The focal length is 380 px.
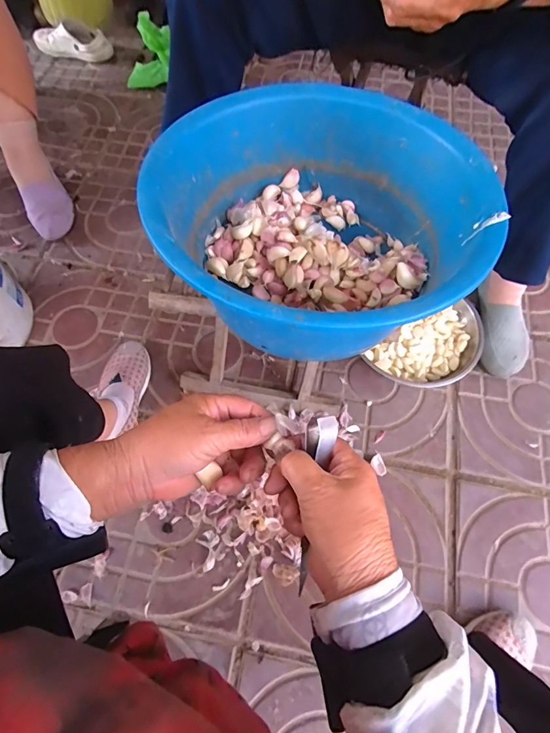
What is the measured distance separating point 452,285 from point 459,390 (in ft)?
1.579

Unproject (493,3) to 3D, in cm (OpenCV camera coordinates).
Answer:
(23.8, -39.6, 41.5)

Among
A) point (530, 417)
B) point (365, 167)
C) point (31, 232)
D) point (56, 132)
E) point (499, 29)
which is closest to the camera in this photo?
point (365, 167)

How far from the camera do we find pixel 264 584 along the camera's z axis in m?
0.601

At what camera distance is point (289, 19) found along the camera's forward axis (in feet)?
2.058

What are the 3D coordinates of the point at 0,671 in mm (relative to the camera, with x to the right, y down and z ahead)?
(-143, 159, 199)

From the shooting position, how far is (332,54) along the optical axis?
30.04 inches

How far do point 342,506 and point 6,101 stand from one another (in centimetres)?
90.2

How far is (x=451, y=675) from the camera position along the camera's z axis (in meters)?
0.184

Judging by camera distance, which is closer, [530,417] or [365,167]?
[365,167]

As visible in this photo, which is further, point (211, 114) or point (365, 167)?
point (365, 167)

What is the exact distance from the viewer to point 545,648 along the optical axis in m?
0.571

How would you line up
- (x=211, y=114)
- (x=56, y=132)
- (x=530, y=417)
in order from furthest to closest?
(x=56, y=132)
(x=530, y=417)
(x=211, y=114)

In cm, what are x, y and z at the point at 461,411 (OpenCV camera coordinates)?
(35.4, 8.6, 72.0)

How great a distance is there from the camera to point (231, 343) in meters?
0.770

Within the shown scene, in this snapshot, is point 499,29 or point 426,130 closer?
point 426,130

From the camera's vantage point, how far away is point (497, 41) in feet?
1.828

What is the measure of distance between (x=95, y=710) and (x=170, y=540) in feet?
1.445

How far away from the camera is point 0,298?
0.689 meters

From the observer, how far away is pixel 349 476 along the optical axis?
9.83 inches

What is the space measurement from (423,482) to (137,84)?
1.263 metres

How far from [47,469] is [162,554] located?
1.465ft

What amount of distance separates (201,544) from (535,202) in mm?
747
